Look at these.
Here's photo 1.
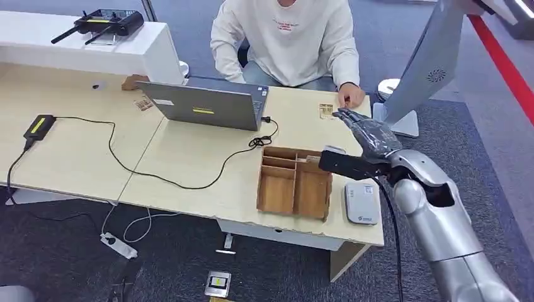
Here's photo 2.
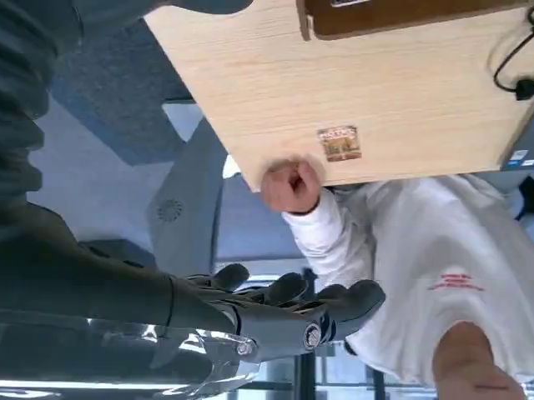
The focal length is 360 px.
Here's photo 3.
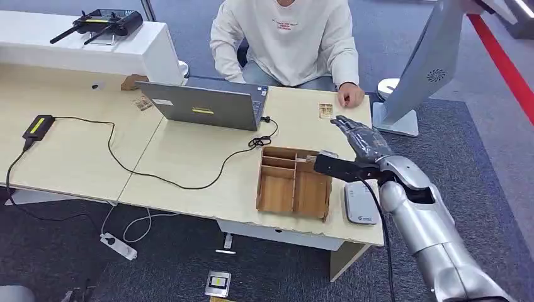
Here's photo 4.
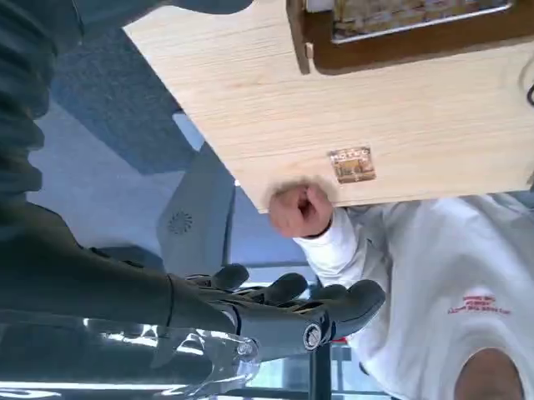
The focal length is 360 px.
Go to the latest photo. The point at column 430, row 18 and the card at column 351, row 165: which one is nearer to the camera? point at column 430, row 18
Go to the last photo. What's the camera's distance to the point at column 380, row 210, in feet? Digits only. 2.9
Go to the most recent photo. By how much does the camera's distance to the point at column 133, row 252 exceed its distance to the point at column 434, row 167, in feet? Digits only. 9.0
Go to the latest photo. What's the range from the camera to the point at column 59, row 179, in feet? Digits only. 6.8
